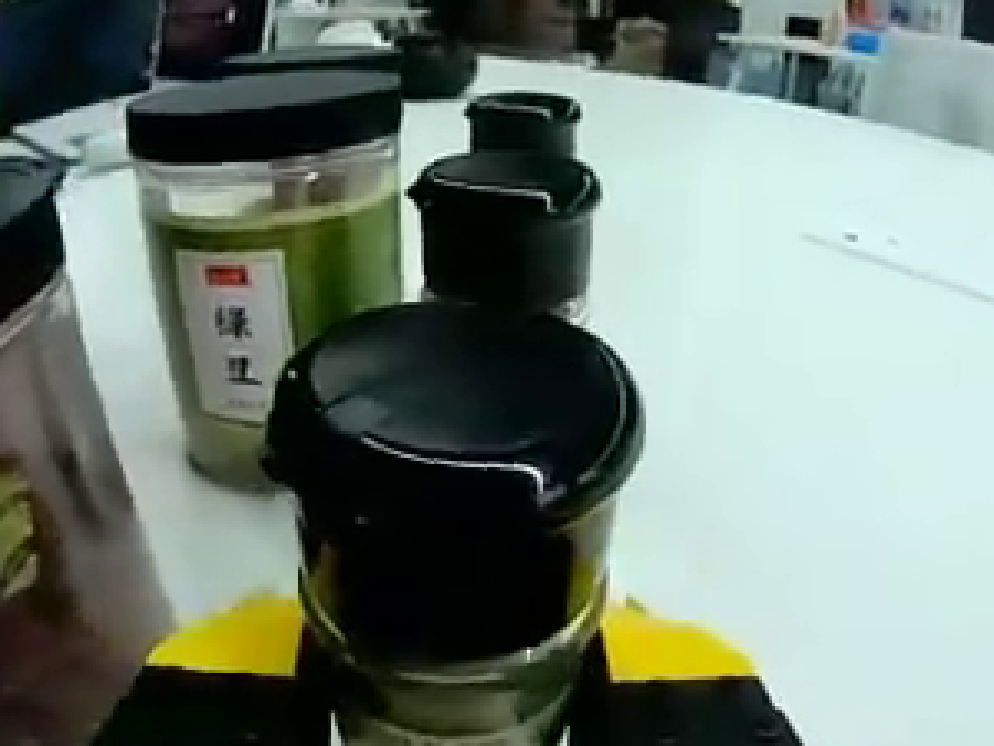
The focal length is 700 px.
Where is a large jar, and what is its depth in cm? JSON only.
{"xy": [270, 174], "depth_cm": 17.4}
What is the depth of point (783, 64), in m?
3.66
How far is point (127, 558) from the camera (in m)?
0.12
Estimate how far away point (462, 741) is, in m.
0.08
